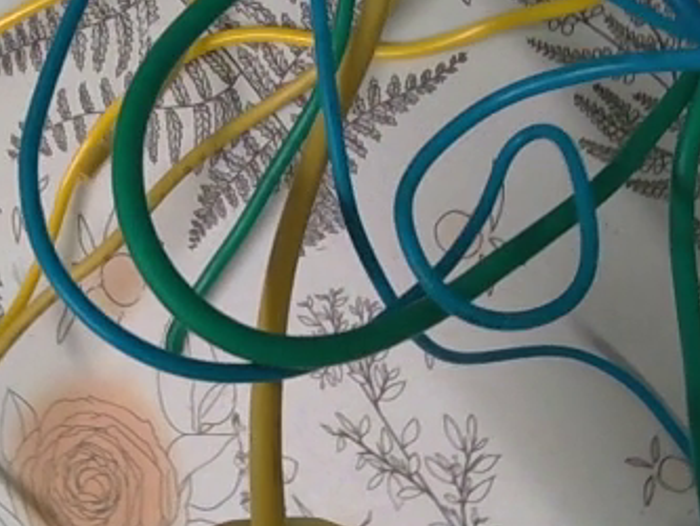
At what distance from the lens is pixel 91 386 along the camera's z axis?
6.48 inches

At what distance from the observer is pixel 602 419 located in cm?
14.1

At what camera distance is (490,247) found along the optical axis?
144 millimetres

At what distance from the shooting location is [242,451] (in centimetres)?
15.7

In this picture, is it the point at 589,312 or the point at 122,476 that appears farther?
the point at 122,476

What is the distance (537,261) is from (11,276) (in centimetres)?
10.6

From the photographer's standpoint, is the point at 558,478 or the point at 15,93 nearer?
the point at 558,478

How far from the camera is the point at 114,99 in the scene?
0.524ft

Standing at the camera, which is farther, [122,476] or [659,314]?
[122,476]

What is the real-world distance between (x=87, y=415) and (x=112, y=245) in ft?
0.12

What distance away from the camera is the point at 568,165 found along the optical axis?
133 mm

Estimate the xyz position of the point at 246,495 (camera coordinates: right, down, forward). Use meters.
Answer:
(-0.020, 0.045, 0.158)

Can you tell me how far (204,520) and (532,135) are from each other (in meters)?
0.10

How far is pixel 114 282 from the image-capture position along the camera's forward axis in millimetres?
162

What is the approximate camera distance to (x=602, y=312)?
5.53 inches

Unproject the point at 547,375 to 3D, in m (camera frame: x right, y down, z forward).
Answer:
(0.033, 0.019, 0.143)

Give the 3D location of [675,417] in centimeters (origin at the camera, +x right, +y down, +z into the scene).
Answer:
(5.2, 2.5, 13.9)

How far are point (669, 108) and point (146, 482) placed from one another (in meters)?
0.12

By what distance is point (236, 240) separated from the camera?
0.15 m
